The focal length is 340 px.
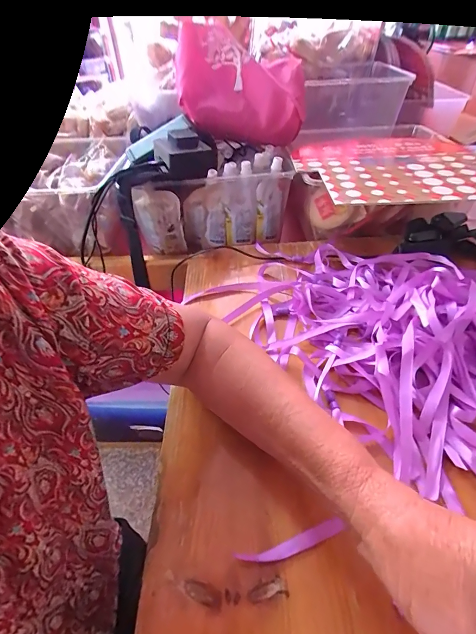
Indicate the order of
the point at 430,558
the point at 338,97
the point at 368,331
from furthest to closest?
the point at 338,97
the point at 368,331
the point at 430,558

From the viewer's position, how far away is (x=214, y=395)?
0.963ft

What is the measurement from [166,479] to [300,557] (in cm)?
12.2

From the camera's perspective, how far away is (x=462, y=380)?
0.317 m

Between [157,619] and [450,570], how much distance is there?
189 millimetres

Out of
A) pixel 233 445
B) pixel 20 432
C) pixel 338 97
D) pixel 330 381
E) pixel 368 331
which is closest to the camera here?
pixel 20 432

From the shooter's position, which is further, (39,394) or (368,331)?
(368,331)

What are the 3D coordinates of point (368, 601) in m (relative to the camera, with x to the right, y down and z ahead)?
(0.084, 0.183, 0.216)

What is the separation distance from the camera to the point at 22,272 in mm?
192

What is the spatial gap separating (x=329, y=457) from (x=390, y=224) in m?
0.503

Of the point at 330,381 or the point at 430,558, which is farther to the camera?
the point at 330,381

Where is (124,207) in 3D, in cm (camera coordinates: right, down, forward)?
(-18.2, -17.5, 53.8)

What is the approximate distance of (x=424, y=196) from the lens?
1.489 feet

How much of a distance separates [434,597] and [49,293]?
0.248 m

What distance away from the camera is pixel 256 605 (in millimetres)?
222

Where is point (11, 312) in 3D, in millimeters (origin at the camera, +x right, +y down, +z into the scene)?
(-122, -2, 180)

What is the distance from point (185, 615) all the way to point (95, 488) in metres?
0.107

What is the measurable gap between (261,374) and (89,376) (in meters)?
0.127

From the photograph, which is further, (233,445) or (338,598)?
(233,445)

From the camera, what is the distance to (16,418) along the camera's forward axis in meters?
0.200

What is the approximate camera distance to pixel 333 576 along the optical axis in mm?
226

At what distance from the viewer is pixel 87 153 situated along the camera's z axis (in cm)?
74.0

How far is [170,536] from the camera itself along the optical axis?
0.844ft
